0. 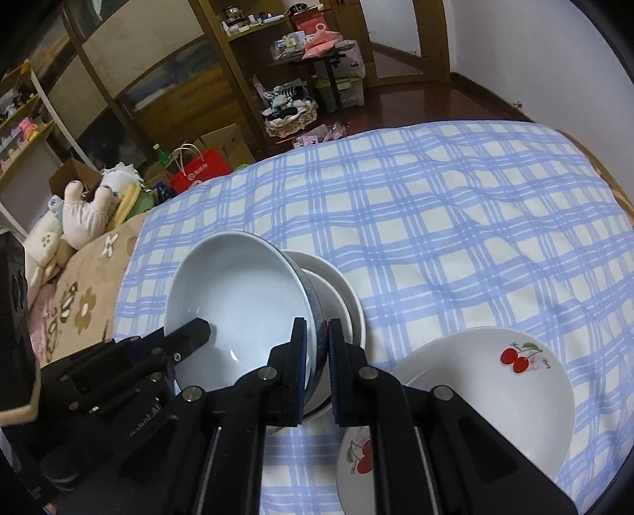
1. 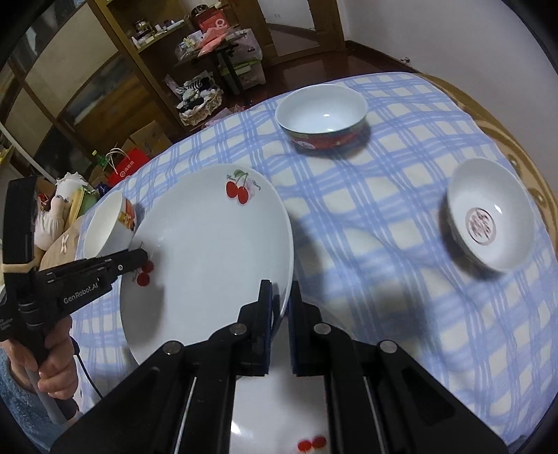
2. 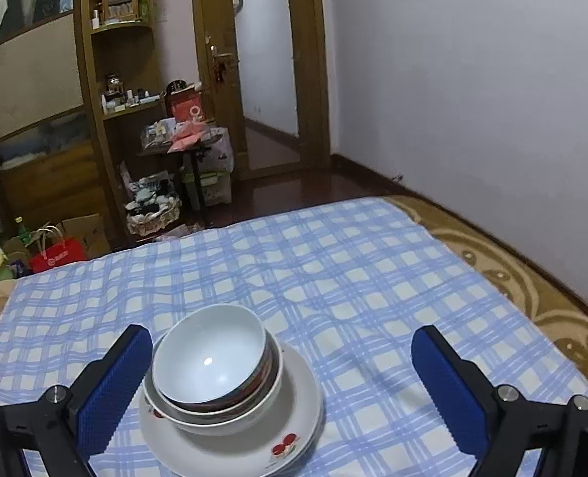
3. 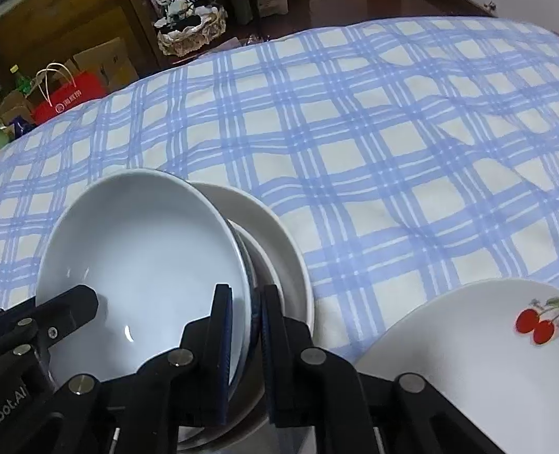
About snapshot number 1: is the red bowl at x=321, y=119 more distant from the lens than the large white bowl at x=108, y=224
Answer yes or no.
No.

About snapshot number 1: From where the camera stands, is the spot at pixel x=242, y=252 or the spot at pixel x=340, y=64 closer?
The spot at pixel x=242, y=252.

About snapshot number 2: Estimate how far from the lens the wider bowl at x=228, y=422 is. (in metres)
About 0.209 m.

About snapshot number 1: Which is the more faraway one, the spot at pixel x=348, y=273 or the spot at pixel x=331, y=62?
The spot at pixel x=331, y=62.

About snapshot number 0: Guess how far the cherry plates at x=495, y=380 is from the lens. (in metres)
About 0.135 m.

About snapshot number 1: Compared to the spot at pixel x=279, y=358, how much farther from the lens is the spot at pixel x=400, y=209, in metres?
About 0.029 m.

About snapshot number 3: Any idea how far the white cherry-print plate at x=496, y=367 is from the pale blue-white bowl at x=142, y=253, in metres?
About 0.198 m.

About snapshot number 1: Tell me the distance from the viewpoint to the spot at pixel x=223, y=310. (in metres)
About 0.156 m.

